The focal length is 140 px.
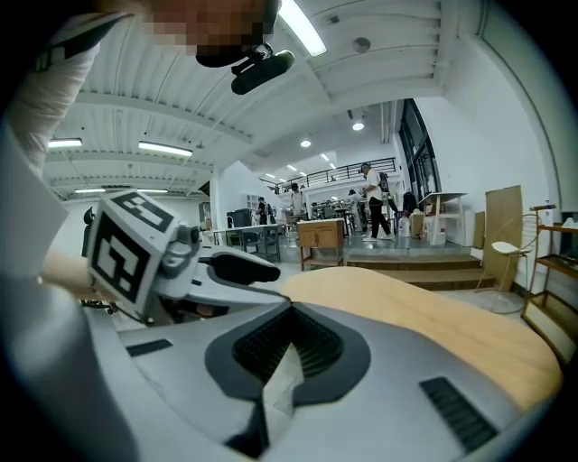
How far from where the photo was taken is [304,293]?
0.54 m

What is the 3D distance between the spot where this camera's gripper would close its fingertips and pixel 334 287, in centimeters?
52.2

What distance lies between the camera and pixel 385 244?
1994 mm

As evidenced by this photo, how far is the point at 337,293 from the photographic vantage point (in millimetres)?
501

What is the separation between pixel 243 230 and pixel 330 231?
1819 mm

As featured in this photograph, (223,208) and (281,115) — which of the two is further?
(223,208)

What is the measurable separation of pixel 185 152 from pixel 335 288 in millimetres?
3577

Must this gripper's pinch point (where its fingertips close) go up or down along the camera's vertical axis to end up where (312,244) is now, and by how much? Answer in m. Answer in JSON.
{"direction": "down", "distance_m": 0.117}

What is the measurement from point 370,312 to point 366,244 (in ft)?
6.96

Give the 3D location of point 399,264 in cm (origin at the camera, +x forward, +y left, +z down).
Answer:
(132.6, -126.7, 37.2)

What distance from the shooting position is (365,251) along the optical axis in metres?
1.87

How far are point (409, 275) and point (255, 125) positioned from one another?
3.59m

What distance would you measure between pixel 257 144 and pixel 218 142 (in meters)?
0.98

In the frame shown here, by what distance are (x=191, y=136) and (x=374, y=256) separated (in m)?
4.17

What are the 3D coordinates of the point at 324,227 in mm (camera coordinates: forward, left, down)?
(1789, -448, -69)

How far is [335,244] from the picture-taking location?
1.73 meters

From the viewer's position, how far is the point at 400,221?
8.684ft

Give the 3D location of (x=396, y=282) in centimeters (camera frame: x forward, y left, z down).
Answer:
(48.4, -45.8, 21.6)

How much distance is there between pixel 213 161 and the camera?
3521 mm

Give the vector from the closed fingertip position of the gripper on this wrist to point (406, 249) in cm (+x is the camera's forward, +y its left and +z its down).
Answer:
(144.8, -161.4, 17.6)

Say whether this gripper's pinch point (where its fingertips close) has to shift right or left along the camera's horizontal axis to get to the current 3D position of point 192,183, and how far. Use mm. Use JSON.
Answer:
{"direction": "left", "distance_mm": 3733}

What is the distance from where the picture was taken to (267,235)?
2735 mm

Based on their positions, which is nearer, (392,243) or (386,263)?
(386,263)

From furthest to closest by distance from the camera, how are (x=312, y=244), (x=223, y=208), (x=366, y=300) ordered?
(x=223, y=208), (x=312, y=244), (x=366, y=300)

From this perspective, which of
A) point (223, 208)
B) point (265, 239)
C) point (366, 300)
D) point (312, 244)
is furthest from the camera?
point (223, 208)

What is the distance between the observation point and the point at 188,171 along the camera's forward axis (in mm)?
3599

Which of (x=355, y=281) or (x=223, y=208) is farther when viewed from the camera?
(x=223, y=208)
